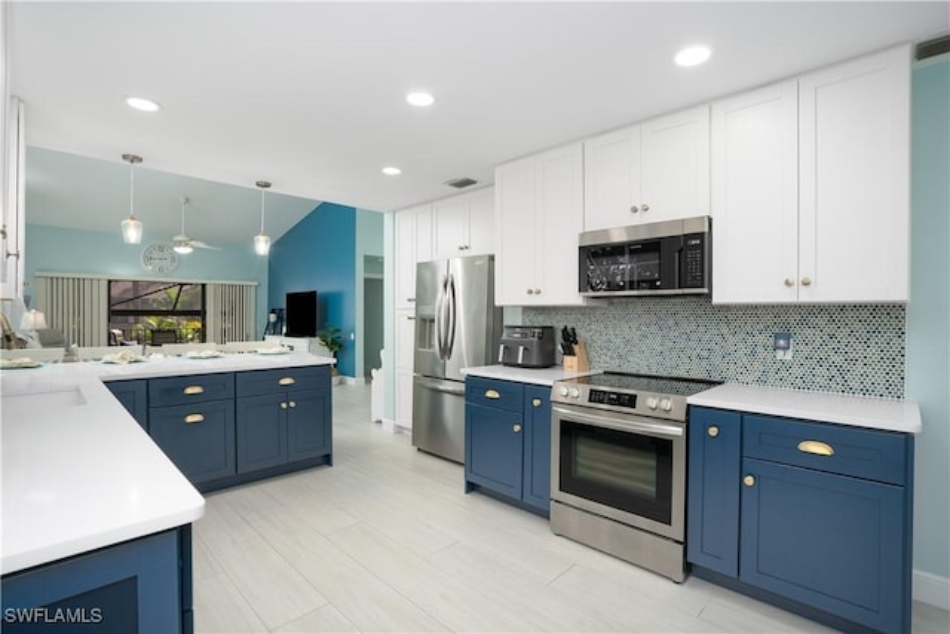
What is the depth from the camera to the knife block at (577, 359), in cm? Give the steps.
Edge pixels: (580, 341), (580, 372)
Actual span parallel to the image plane ≈ 21.6 cm
Span in pixels = 372 - 341 = 31 px
Focal length ≈ 480 px
Depth = focal length × actual span / span in pixels = 480 × 21.6 / 31 = 334.5 cm
